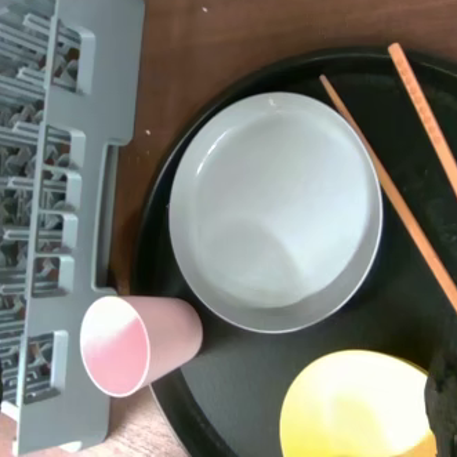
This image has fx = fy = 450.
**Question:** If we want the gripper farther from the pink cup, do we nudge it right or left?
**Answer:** Right.

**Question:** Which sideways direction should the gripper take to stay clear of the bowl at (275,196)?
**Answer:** Left.

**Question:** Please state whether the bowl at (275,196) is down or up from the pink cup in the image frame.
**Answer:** Up.

